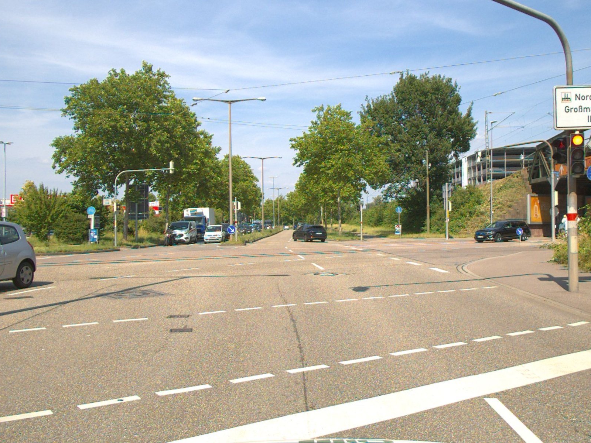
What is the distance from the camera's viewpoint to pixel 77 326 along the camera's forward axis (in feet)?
28.0

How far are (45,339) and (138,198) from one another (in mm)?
41935

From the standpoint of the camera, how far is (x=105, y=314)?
9.74 meters

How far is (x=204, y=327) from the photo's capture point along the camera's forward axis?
8.56 meters

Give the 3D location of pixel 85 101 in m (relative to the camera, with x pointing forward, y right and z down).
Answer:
(44.96, -15.69, -8.53)

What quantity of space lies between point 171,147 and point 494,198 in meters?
31.8

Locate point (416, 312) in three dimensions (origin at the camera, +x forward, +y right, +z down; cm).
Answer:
(975, 198, 143)

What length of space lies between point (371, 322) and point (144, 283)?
7.31 m

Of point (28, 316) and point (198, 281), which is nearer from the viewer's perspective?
point (28, 316)

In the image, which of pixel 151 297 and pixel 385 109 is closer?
pixel 151 297

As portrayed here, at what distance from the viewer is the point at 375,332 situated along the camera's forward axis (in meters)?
8.11

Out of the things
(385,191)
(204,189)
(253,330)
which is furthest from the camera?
(204,189)

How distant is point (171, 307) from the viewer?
10499 millimetres

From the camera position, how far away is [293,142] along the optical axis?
2350 inches

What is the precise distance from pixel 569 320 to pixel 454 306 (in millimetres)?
1972

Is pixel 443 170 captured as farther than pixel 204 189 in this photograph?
No

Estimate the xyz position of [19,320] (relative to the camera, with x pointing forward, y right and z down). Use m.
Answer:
(9.16, -4.17, 1.42)

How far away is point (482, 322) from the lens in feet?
29.0

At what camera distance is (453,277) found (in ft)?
51.7

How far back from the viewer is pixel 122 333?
8.16 metres

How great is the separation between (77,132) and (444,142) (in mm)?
36007

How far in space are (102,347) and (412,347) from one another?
12.2ft

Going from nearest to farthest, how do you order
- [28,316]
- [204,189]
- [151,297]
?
[28,316], [151,297], [204,189]
